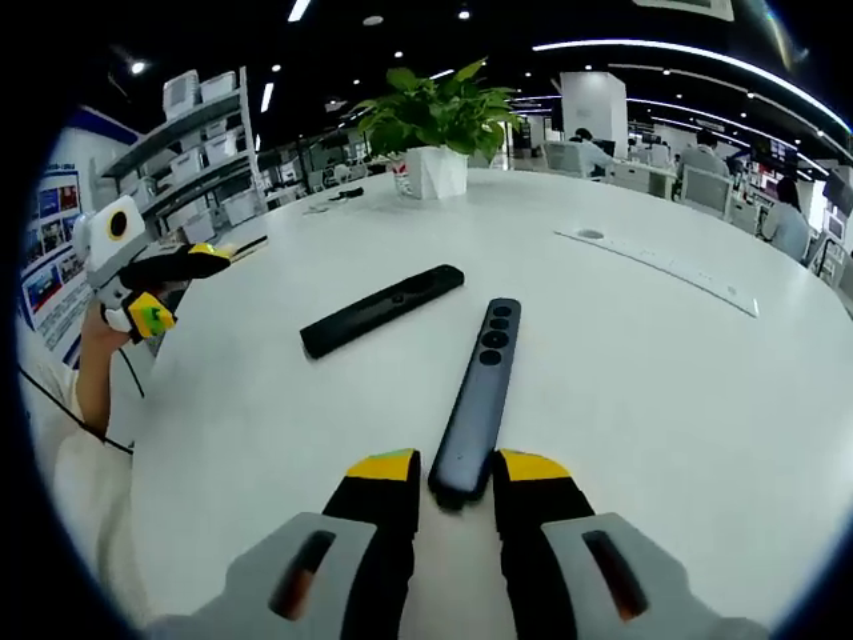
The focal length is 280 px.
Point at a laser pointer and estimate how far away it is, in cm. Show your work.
Position in the image: (477, 395)
Edges: (457, 397), (503, 412)
Span in pixels = √((503 − 457)² + (412 − 397)²) = 48 px
Actual span ≈ 2.4 cm
Depth = focal length × actual span / span in pixels = 280 × 2.4 / 48 = 14.0 cm
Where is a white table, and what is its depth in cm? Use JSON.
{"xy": [640, 387], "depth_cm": 14.1}
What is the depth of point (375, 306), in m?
0.222
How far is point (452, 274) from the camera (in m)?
0.249
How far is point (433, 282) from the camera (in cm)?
24.3
